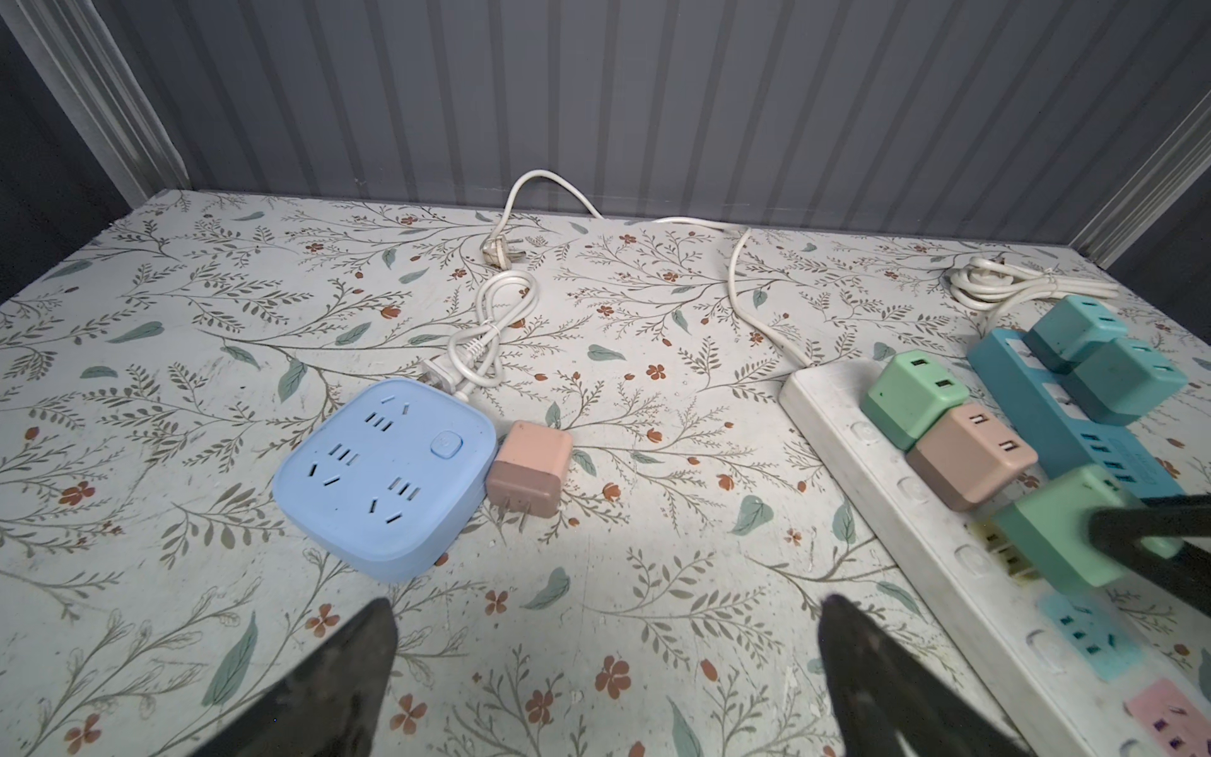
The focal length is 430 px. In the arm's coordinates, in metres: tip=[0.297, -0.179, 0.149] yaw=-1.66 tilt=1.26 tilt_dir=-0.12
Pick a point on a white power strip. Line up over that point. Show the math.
White power strip: pixel (1066, 711)
Spot straight below the gripper: (573, 734)
Offset right in the picture ≈ 0.217 m
Offset up in the picture ≈ 0.003 m
Picture right, in the arm's axes = (cos(yaw), sin(yaw)) = (cos(-1.66), sin(-1.66)) = (-0.089, -0.996)
Picture up, in the arm's axes = (-sin(yaw), cos(yaw)) = (0.996, -0.089)
Move = offset right × picture right + offset up × picture up = 0.217 × (-0.089, -0.996) + 0.003 × (0.996, -0.089) = (-0.016, -0.216) m
Target = tip + move = (0.297, -0.179) + (-0.016, -0.216) = (0.281, -0.395) m
Distance to move = √((-0.016)² + (-0.216)²) = 0.217 m
Lined up before the move (within 0.02 m)? 0.217 ≥ 0.02, so no
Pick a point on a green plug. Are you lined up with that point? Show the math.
Green plug: pixel (918, 390)
Spot straight below the gripper: (573, 734)
Offset right in the picture ≈ 0.196 m
Offset up in the picture ≈ 0.143 m
Picture right, in the arm's axes = (cos(yaw), sin(yaw)) = (cos(-1.66), sin(-1.66)) = (-0.089, -0.996)
Picture up, in the arm's axes = (-sin(yaw), cos(yaw)) = (0.996, -0.089)
Move = offset right × picture right + offset up × picture up = 0.196 × (-0.089, -0.996) + 0.143 × (0.996, -0.089) = (0.125, -0.208) m
Target = tip + move = (0.297, -0.179) + (0.125, -0.208) = (0.422, -0.387) m
Distance to move = √(0.125² + (-0.208)²) = 0.243 m
Lined up (within 0.02 m)? 0.243 ≥ 0.02, so no
